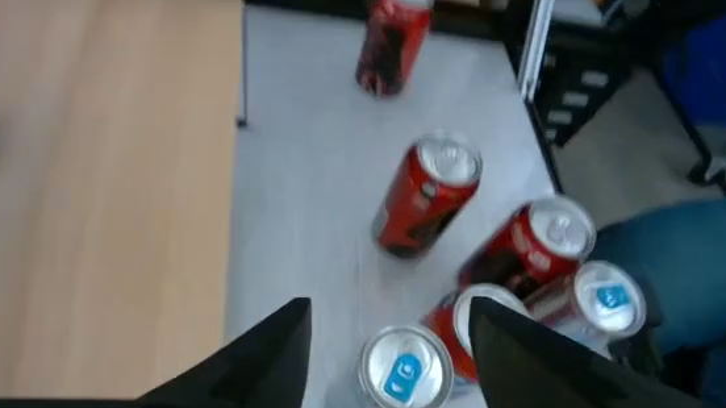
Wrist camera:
### How wide is the canned beverage at <439, 171>, so I know how far to open the claw?
5.7 cm

### How wide should I open the fingers to get around the silver lid at <404, 365>?
4.9 cm

### So how long's the canned beverage at <439, 171>?
12.3 cm

